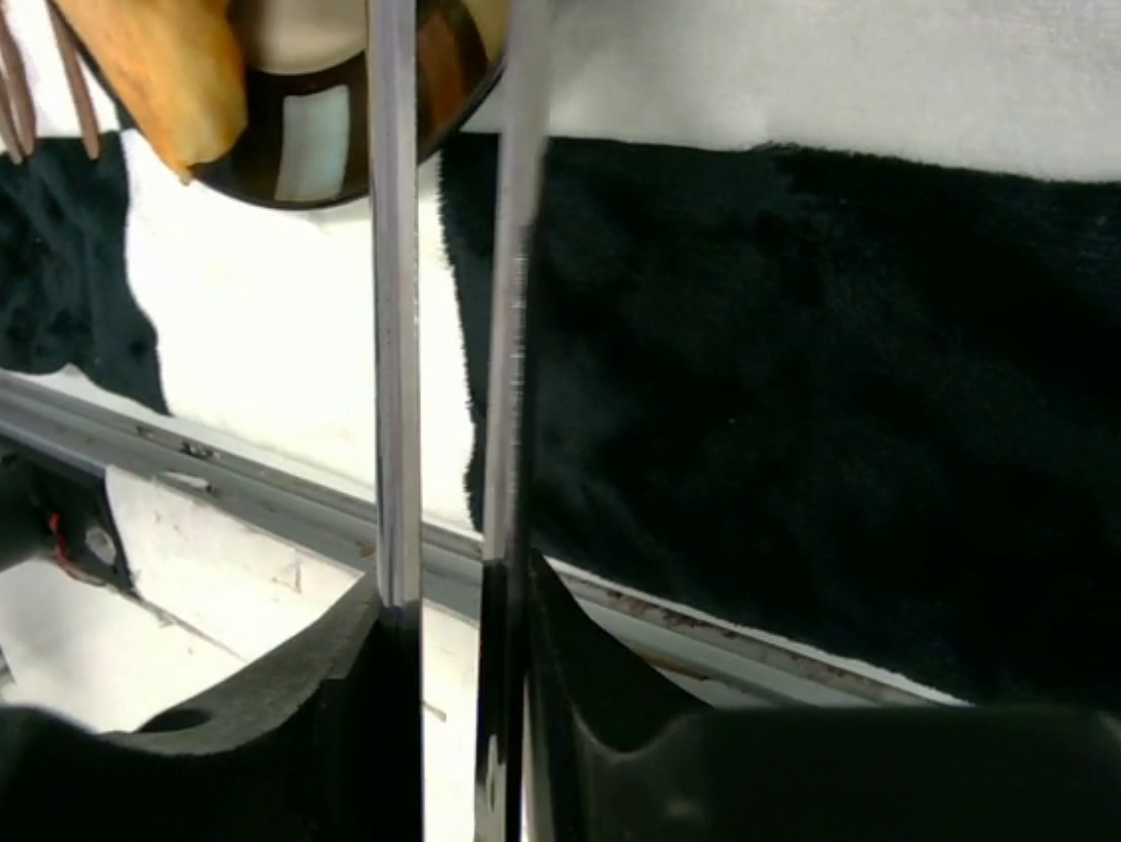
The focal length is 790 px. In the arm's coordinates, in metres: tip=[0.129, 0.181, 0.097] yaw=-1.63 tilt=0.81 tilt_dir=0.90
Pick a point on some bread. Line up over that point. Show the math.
Bread: pixel (161, 42)
Spot straight below the gripper: (629, 462)
Gap right in the picture ≈ -0.108 m
Gap up in the picture ≈ 0.094 m
Picture right, in the arm's axes = (cos(yaw), sin(yaw)) = (cos(-1.63), sin(-1.63)) = (-0.059, -0.998)
Picture up, in the arm's axes = (-sin(yaw), cos(yaw)) = (0.998, -0.059)
Move = gap right × picture right + gap up × picture up = -0.108 × (-0.059, -0.998) + 0.094 × (0.998, -0.059) = (0.100, 0.102) m
Goal = tip + move = (0.129, 0.181) + (0.100, 0.102) = (0.229, 0.283) m
Distance to move = √(0.100² + 0.102²) = 0.143 m
Lined up before moving (within 0.02 m)? 0.143 ≥ 0.02, so no
